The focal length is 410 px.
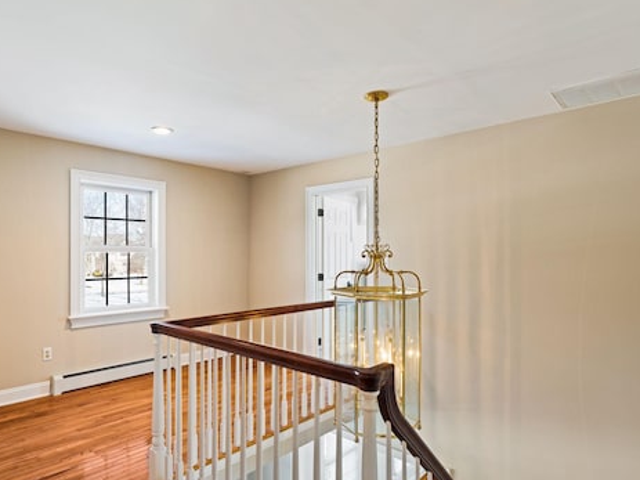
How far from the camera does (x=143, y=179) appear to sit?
4.40m

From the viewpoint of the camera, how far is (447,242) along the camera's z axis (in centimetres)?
372

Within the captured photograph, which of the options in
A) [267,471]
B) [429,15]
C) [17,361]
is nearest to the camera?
[429,15]

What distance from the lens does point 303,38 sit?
2.12m

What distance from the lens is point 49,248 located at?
3707 mm

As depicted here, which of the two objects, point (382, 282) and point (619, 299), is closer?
point (619, 299)

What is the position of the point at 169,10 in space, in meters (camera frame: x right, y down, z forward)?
(-0.69, -1.04, 1.86)

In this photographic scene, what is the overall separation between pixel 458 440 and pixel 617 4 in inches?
127

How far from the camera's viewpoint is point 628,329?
288cm

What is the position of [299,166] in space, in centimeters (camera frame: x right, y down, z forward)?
(-26, -88, 494)

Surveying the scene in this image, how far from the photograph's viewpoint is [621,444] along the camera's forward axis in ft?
9.42

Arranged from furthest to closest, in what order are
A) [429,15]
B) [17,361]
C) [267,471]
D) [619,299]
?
[267,471], [17,361], [619,299], [429,15]

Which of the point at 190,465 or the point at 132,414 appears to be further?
the point at 132,414

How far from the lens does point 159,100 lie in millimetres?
2880

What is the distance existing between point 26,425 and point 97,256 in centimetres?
170

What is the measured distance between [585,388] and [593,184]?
1.47 m

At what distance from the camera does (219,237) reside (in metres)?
5.12

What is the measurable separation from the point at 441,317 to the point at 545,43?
2.26 metres

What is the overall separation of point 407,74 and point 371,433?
6.78ft

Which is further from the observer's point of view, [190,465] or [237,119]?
[237,119]

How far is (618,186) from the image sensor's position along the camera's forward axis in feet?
9.71

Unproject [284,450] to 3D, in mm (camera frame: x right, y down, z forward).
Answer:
(-274, 1577, 2982)

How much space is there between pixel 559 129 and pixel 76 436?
4.28 meters
